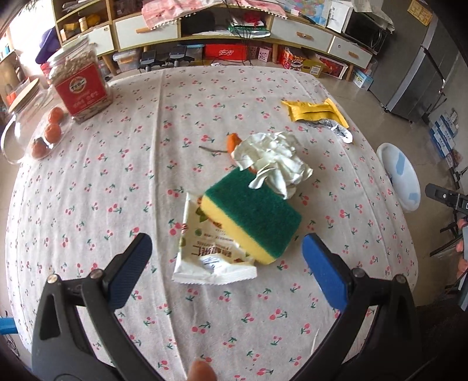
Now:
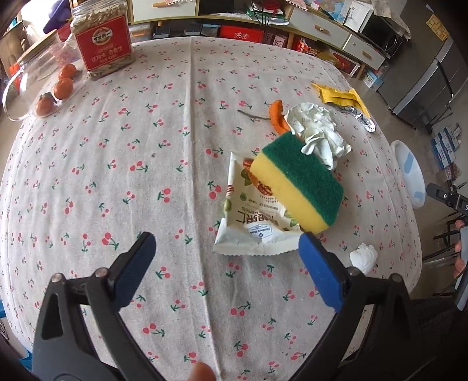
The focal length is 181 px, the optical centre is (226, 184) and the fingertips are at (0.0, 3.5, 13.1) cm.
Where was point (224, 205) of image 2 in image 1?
[180, 241]
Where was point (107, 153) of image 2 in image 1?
[91, 196]
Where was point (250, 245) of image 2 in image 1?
[203, 275]
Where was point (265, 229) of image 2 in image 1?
[216, 261]
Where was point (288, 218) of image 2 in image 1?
[243, 249]
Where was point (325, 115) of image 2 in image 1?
[280, 142]
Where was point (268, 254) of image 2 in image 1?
[220, 283]
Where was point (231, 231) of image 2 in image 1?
[186, 264]
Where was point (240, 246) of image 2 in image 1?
[195, 276]
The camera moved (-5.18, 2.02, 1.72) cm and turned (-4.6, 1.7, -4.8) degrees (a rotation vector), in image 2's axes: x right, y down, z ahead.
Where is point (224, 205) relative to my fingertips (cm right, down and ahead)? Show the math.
Same point in image 1: (180, 241)
Lens distortion: small
Corrected for the turn = (180, 241) rotated by (4.6, -1.7, 4.8) degrees = (171, 222)
Shift in x = 171 - 224 = -53 px
Pixels from centre = 171 - 226 = -55 px
Depth = (focal length × move right - pixels from centre × move ahead) / shift = (181 × (-5.18) - (-55) × 1.72) / (-53) = (-937.58 - (-94.6)) / (-53) = -842.98 / (-53) = 15.9 cm
Right of the camera = (x - centre x) × depth / focal length = (224 - 226) × 15.9 / 181 = -0.2 cm
Down from the camera = (y - centre y) × depth / focal length = (205 - 184) × 15.9 / 181 = 1.8 cm
From the fingertips = (right, down, depth) - fingertips = (-0.2, 1.8, 15.9) - (0.0, 3.5, 13.1) = (-0.2, -1.7, 2.8) cm
Is that point where the fingertips would close? no
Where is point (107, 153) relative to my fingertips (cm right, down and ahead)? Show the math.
Same point in image 1: (91, 196)
Lens distortion: too large to triangulate
Depth ≈ 16.1 cm
Right of the camera ≈ -12.7 cm
Down from the camera ≈ -3.3 cm
From the fingertips = (right, down, depth) - fingertips = (-12.7, -3.3, 16.1) - (0.0, 3.5, 13.1) = (-12.7, -6.8, 3.0) cm
Is that point where the fingertips would close? no
